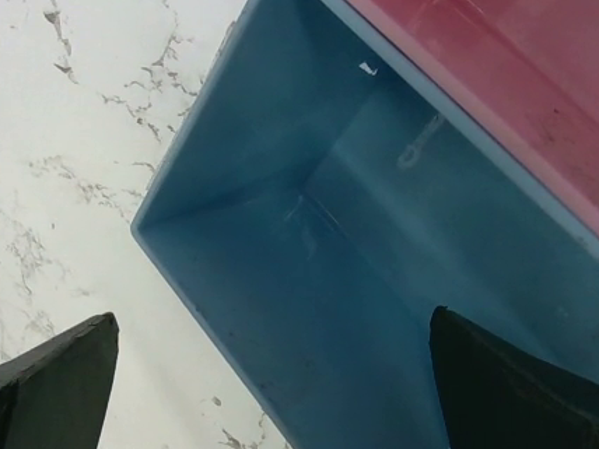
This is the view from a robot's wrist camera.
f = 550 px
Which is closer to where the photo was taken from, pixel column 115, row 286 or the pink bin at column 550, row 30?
pink bin at column 550, row 30

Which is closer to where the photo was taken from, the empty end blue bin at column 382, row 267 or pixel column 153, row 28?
empty end blue bin at column 382, row 267

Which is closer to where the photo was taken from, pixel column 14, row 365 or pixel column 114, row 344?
pixel column 14, row 365

